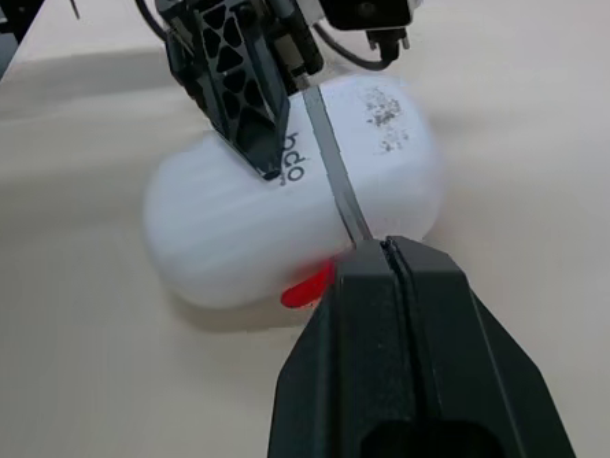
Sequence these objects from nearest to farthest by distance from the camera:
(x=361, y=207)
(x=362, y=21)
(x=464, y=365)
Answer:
(x=464, y=365), (x=361, y=207), (x=362, y=21)

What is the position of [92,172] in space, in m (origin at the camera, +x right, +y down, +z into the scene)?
(-0.110, -0.029, 0.281)

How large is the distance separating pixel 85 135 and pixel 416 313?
29.1 centimetres

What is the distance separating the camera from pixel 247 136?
7.53 inches

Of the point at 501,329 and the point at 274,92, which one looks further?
the point at 274,92

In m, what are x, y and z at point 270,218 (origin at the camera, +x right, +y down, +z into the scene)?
(-0.012, -0.003, 0.183)

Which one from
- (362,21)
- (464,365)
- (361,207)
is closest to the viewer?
(464,365)

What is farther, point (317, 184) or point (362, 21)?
point (362, 21)

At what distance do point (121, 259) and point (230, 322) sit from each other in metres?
0.062

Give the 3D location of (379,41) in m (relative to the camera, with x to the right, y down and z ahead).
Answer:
(0.038, -0.096, 0.271)

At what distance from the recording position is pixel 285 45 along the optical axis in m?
0.239

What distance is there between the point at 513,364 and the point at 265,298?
0.456 ft

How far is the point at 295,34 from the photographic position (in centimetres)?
23.7

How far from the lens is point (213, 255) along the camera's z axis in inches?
7.37

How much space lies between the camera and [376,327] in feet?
0.217

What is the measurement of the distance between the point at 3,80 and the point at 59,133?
0.384ft

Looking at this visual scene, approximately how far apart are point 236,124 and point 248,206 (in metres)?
0.031

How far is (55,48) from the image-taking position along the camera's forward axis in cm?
43.1

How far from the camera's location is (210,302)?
194 mm

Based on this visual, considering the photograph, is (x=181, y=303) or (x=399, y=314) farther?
(x=181, y=303)

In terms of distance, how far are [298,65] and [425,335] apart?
204 millimetres

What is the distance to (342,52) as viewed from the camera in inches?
14.29

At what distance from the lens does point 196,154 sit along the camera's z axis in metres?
0.206
